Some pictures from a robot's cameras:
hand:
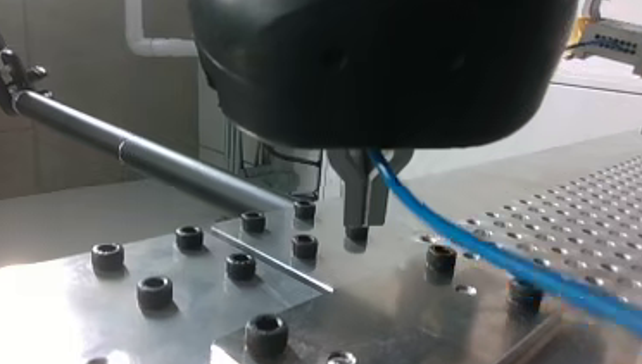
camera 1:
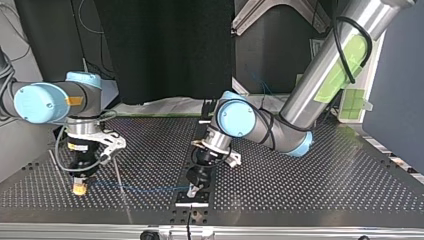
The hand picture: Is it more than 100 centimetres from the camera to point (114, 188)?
yes
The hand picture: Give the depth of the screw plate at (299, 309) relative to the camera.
Roughly 14.3 centimetres.
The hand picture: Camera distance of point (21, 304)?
That's 14.1 centimetres.
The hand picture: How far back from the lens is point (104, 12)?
It's about 222.9 centimetres away.
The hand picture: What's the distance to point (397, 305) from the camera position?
It's about 15.2 centimetres away.
